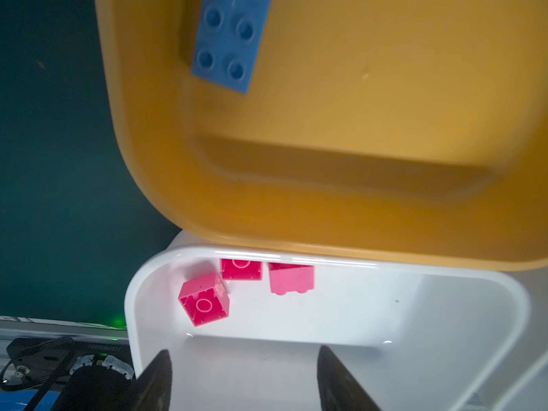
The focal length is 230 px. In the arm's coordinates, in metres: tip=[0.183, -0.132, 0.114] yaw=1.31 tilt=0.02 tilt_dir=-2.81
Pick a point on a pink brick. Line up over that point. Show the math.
Pink brick: at (202, 296)
Spot straight below the gripper: (241, 231)
Error right in the picture ≈ -0.033 m
Error up in the picture ≈ -0.048 m
Picture right, in the arm's axes = (cos(yaw), sin(yaw)) = (cos(1.31), sin(1.31)) = (0.258, 0.966)
Picture up, in the arm's axes = (-sin(yaw), cos(yaw)) = (-0.966, 0.258)
Move = error right × picture right + error up × picture up = -0.033 × (0.258, 0.966) + (-0.048) × (-0.966, 0.258) = (0.038, -0.044) m
Target = tip + move = (0.183, -0.132) + (0.038, -0.044) = (0.221, -0.176) m
Distance to move = √(0.038² + (-0.044)²) = 0.058 m
Lined up to begin with (within 0.02 m)? 0.058 ≥ 0.02, so no
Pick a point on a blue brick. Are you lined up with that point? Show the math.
Blue brick: at (232, 20)
Spot straight below the gripper: (241, 231)
Error right in the picture ≈ -0.005 m
Error up in the picture ≈ 0.122 m
Picture right, in the arm's axes = (cos(yaw), sin(yaw)) = (cos(1.31), sin(1.31)) = (0.258, 0.966)
Picture up, in the arm's axes = (-sin(yaw), cos(yaw)) = (-0.966, 0.258)
Move = error right × picture right + error up × picture up = -0.005 × (0.258, 0.966) + 0.122 × (-0.966, 0.258) = (-0.119, 0.027) m
Target = tip + move = (0.183, -0.132) + (-0.119, 0.027) = (0.064, -0.105) m
Distance to move = √((-0.119)² + 0.027²) = 0.122 m
Lined up (within 0.02 m)? 0.122 ≥ 0.02, so no
